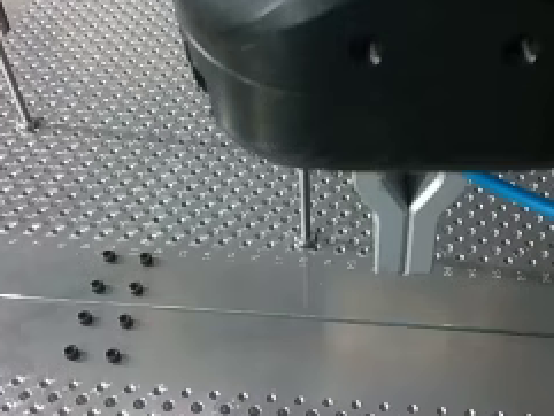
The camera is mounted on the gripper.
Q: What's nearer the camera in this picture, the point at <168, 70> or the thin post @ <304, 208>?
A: Looks like the thin post @ <304, 208>.
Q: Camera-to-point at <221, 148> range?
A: Depth: 26.5 inches.
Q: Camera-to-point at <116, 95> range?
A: Maybe 28.8 inches.
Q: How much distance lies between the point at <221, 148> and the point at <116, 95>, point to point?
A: I'd say 5.4 inches.
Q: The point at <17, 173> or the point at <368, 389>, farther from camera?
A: The point at <17, 173> is deeper.
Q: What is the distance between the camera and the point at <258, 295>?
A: About 21.9 inches.
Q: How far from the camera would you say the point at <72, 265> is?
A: The depth is 23.1 inches.
